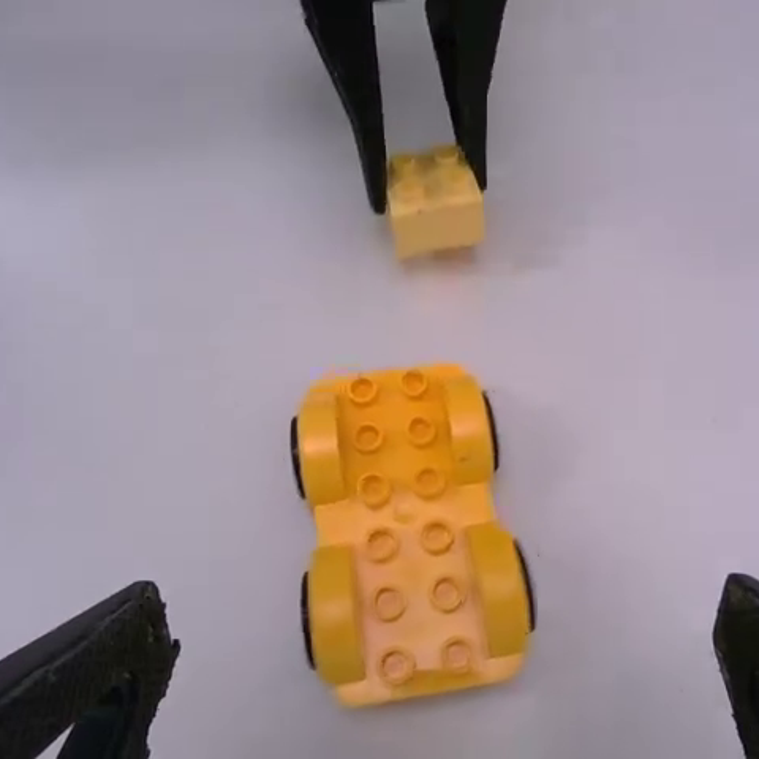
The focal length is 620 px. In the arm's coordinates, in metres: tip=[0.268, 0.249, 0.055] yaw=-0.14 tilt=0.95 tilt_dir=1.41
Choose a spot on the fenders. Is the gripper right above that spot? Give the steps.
Fenders: pixel (336, 615)
Where the gripper would land: (437, 657)
Gap right in the picture: about -0.025 m
Gap up in the picture: about 0.009 m
Picture right, in the arm's axes = (cos(yaw), sin(yaw)) = (cos(-0.14), sin(-0.14)) = (0.990, -0.140)
Picture up, in the arm's axes = (-sin(yaw), cos(yaw)) = (0.140, 0.990)
Move = gap right * picture right + gap up * picture up = -0.025 * (0.990, -0.140) + 0.009 * (0.140, 0.990) = (-0.023, 0.012) m
Target = tip + move = (0.268, 0.249) + (-0.023, 0.012) = (0.245, 0.261) m
Length of the move = sqrt((-0.023)^2 + 0.012^2) = 0.026 m
Lined up (within 0.02 m)? 0.026 >= 0.02, so no
